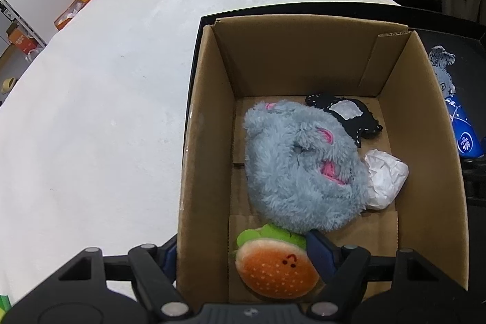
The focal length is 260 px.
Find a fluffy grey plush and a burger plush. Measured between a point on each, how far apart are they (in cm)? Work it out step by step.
Fluffy grey plush: at (298, 170), depth ≈ 14.7 cm
Burger plush: at (277, 270), depth ≈ 15.3 cm
Difference in the image plane ≈ 6.4 cm
Depth difference = 15.3 − 14.7 = 0.6 cm
Total distance = √(difference in the image plane² + depth difference²) = √(6.4² + 0.6²) = 6.4 cm
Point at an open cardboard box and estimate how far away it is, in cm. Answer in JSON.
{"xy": [205, 157], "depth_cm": 15.0}
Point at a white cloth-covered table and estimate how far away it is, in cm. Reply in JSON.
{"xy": [81, 116], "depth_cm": 29.0}
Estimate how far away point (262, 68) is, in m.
0.202
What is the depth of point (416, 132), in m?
0.155
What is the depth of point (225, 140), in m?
0.197
